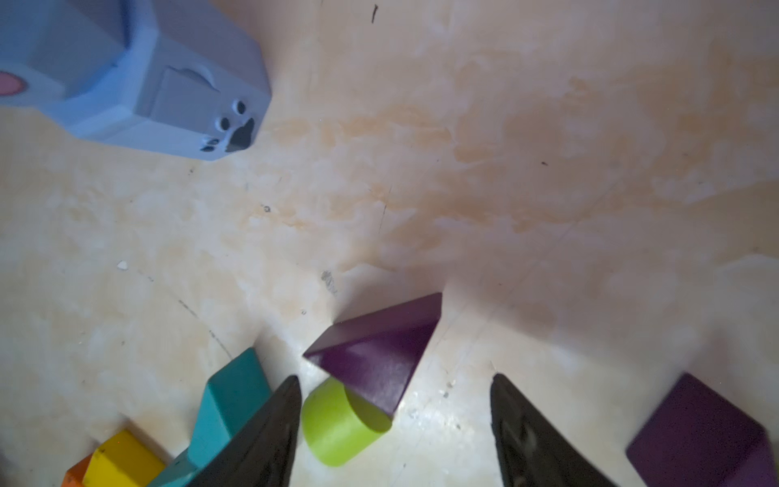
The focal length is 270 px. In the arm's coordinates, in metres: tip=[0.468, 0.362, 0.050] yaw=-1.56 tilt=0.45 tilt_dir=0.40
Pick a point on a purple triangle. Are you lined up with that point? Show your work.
Purple triangle: pixel (375, 350)
Spot straight below the gripper: (395, 386)
Error right in the image ≈ -0.007 m
Error up in the image ≈ 0.012 m
Image right, in the arm's axes = (cos(yaw), sin(yaw)) = (cos(-1.56), sin(-1.56)) = (0.011, -1.000)
Image up, in the arm's axes = (-sin(yaw), cos(yaw)) = (1.000, 0.011)
Move = error right * image right + error up * image up = -0.007 * (0.011, -1.000) + 0.012 * (1.000, 0.011) = (0.012, 0.007) m
Goal = tip + move = (0.468, 0.362) + (0.012, 0.007) = (0.480, 0.369) m
Length of the move = sqrt(0.012^2 + 0.007^2) = 0.014 m
Lined up (within 0.02 m)? 0.014 < 0.02, so yes
